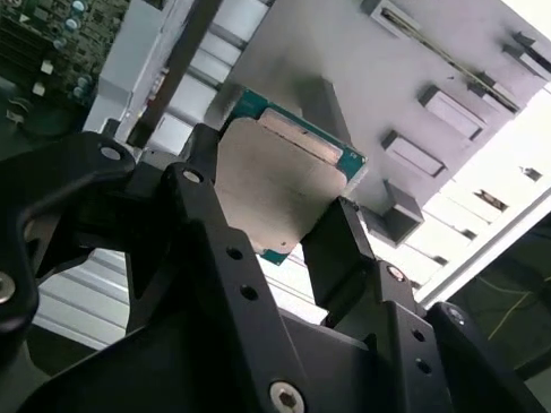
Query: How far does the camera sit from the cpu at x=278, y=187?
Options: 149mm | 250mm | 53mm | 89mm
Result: 149mm
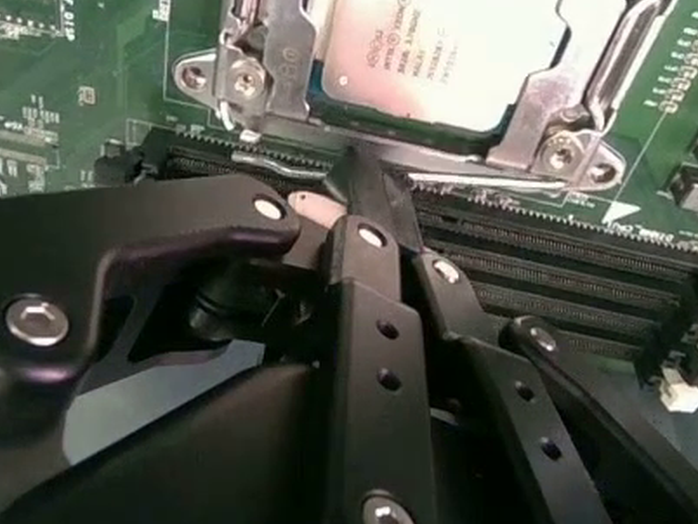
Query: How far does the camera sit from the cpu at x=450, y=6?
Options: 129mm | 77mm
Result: 129mm
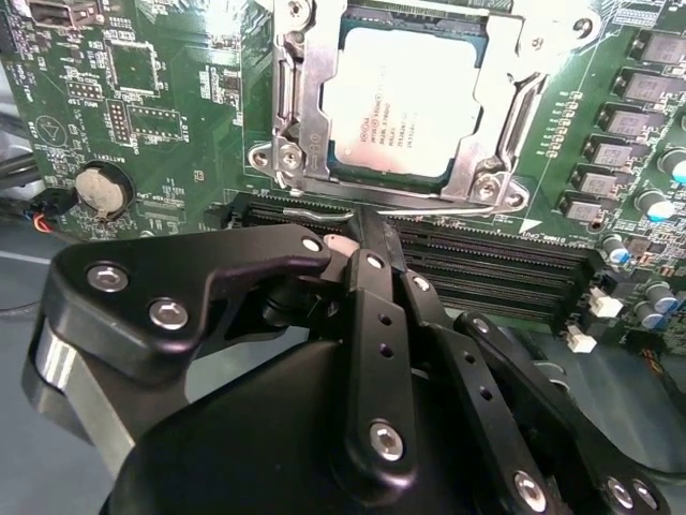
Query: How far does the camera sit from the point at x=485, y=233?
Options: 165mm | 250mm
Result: 165mm
